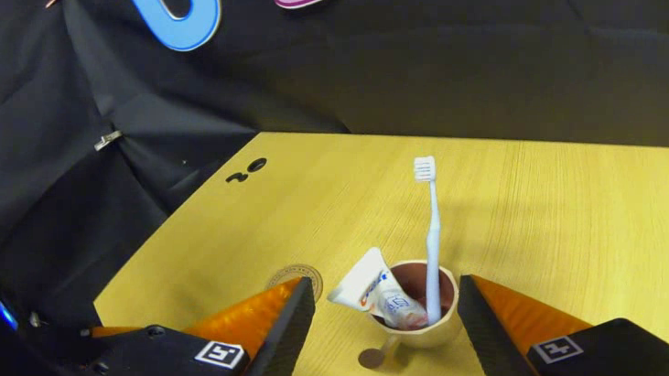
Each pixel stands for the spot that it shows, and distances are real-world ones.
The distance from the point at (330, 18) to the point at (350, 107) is 21.0 centimeters.
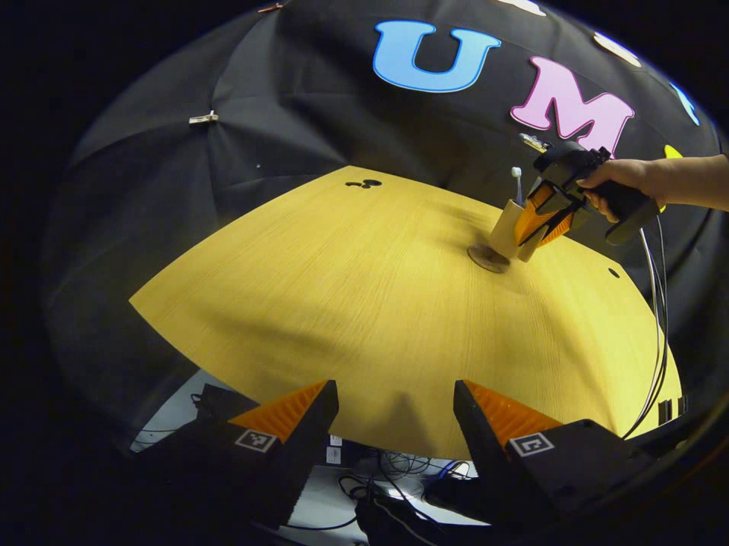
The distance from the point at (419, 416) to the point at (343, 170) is 77.0 centimeters.
